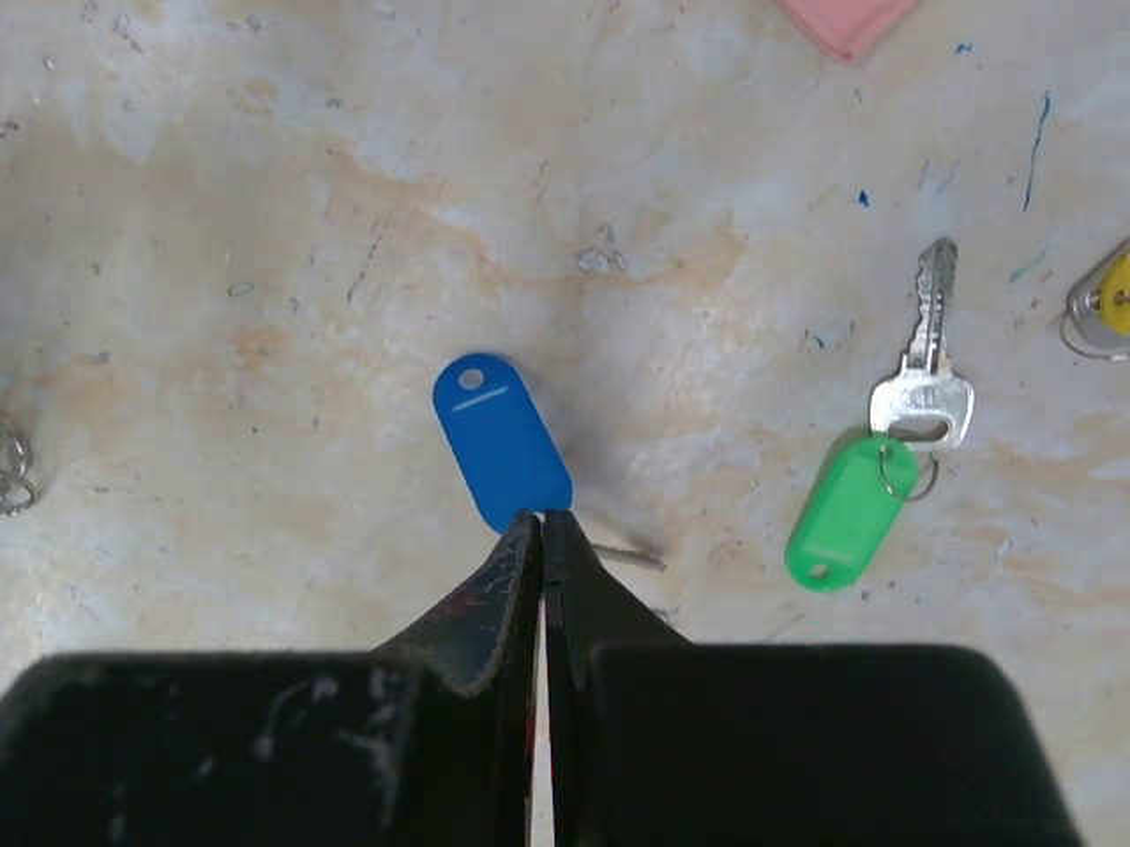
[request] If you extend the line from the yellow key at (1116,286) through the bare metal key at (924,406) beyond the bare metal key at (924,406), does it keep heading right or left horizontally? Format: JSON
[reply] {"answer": "left"}
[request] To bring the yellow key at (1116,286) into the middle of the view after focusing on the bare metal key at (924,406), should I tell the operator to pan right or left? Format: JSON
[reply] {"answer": "right"}
